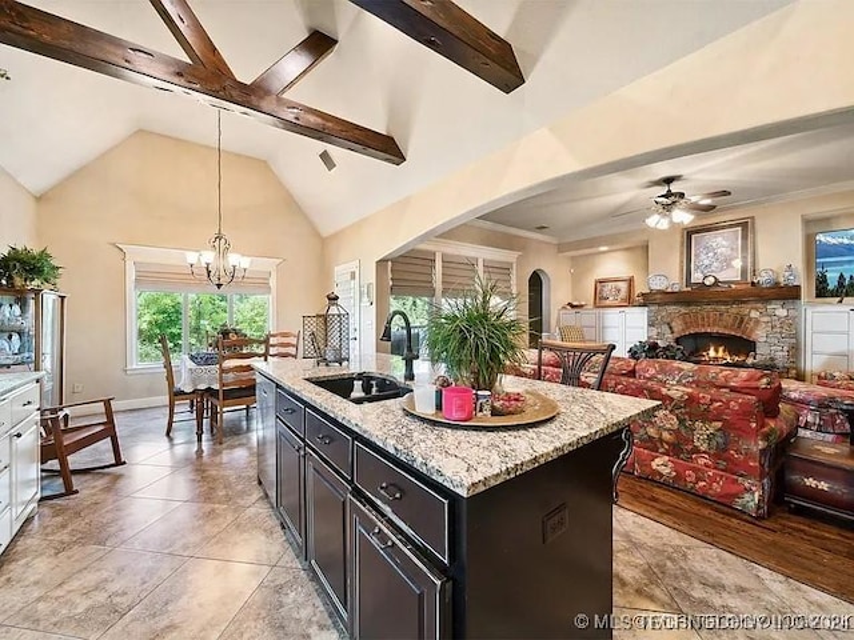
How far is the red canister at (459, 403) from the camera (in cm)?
129.0
